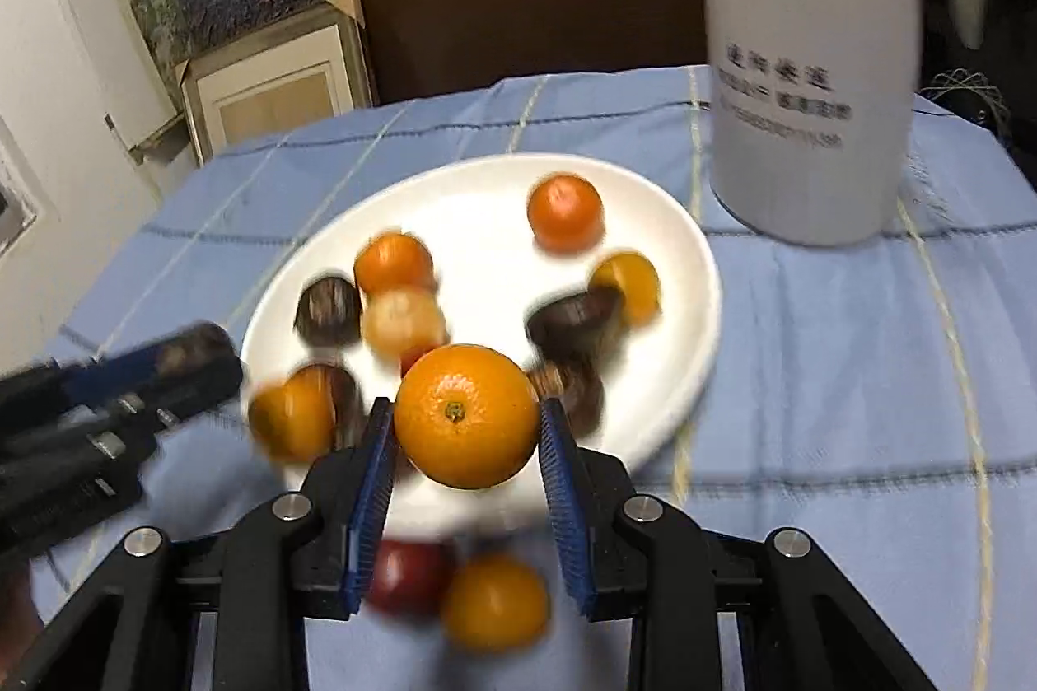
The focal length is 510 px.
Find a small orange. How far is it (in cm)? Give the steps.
Position in the image: (394, 260)
Edge pixels: (354, 266), (431, 258)
Size in pixels = √((431 − 354)² + (266 − 258)²) = 77 px
Actual size ≈ 4.4 cm
Distance = focal length × actual size / size in pixels = 510 × 4.4 / 77 = 29.1 cm
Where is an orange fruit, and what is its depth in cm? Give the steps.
Position in the image: (468, 408)
Edge pixels: (394, 416), (538, 416)
Size in pixels = 538 − 394 = 144 px
Actual size ≈ 3.5 cm
Distance = focal length × actual size / size in pixels = 510 × 3.5 / 144 = 12.4 cm
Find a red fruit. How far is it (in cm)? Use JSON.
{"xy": [413, 572], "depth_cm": 16.1}
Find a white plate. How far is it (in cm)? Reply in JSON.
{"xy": [468, 208], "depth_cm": 34.6}
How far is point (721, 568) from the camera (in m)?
0.065
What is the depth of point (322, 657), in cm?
16.7
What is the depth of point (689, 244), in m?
0.241
